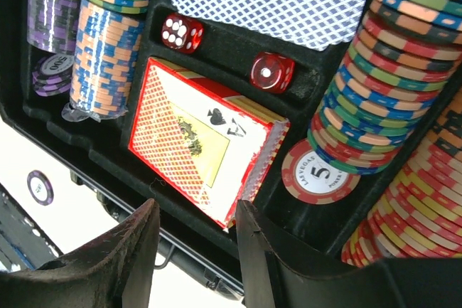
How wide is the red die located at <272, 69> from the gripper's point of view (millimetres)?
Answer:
21
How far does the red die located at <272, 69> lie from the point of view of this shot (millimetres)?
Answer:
153
